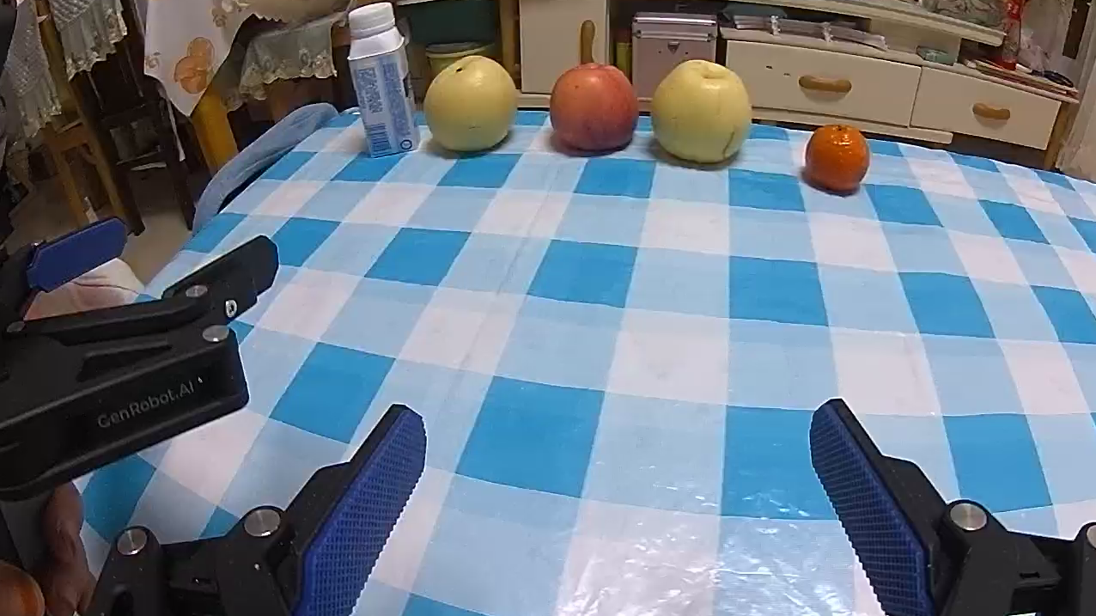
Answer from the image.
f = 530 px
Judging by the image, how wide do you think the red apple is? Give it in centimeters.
7.0 cm
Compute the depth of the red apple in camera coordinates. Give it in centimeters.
39.6 cm
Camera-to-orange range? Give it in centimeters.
36.6 cm
